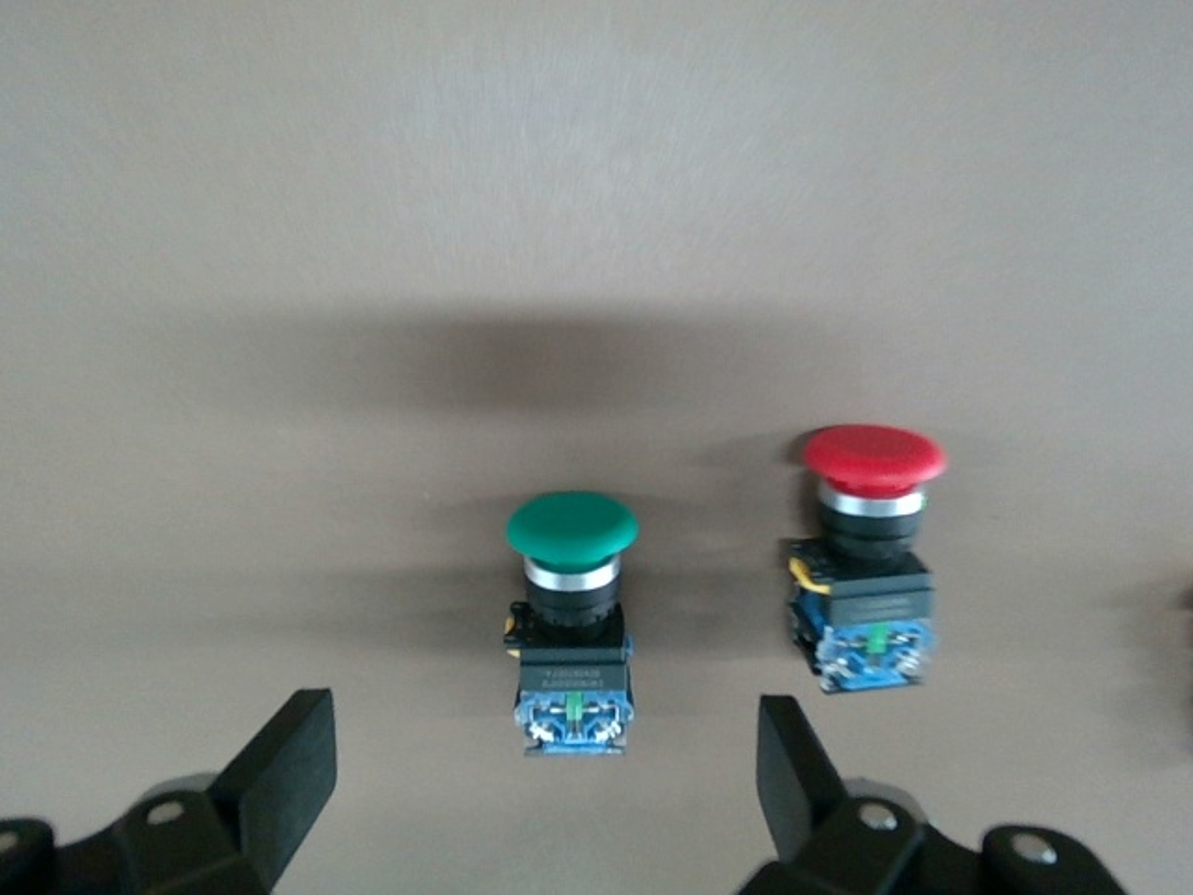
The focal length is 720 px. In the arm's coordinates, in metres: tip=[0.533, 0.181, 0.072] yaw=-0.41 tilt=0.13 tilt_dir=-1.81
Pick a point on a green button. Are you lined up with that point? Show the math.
Green button: at (575, 625)
Going straight down, the gripper lands at: (559, 610)
Error right in the picture ~ 0.005 m
Error up in the picture ~ -0.006 m
Picture right, in the arm's axes = (cos(yaw), sin(yaw)) = (cos(-0.41), sin(-0.41)) = (0.917, -0.399)
Picture up, in the arm's axes = (-sin(yaw), cos(yaw)) = (0.399, 0.917)
Move = error right * picture right + error up * picture up = 0.005 * (0.917, -0.399) + (-0.006) * (0.399, 0.917) = (0.002, -0.007) m
Target = tip + move = (0.533, 0.181) + (0.002, -0.007) = (0.535, 0.174) m
Distance to move = sqrt(0.002**2 + (-0.007)**2) = 0.007 m
Lined up (within 0.02 m)? 0.007 < 0.02, so yes
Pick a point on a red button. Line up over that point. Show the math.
Red button: at (869, 560)
Going straight down, the gripper lands at: (559, 610)
Error right in the picture ~ 0.092 m
Error up in the picture ~ 0.014 m
Picture right, in the arm's axes = (cos(yaw), sin(yaw)) = (cos(-0.41), sin(-0.41)) = (0.917, -0.399)
Picture up, in the arm's axes = (-sin(yaw), cos(yaw)) = (0.399, 0.917)
Move = error right * picture right + error up * picture up = 0.092 * (0.917, -0.399) + 0.014 * (0.399, 0.917) = (0.090, -0.024) m
Target = tip + move = (0.533, 0.181) + (0.090, -0.024) = (0.623, 0.157) m
Distance to move = sqrt(0.090**2 + (-0.024)**2) = 0.093 m
Lined up already (within 0.02 m)? 0.093 >= 0.02, so no
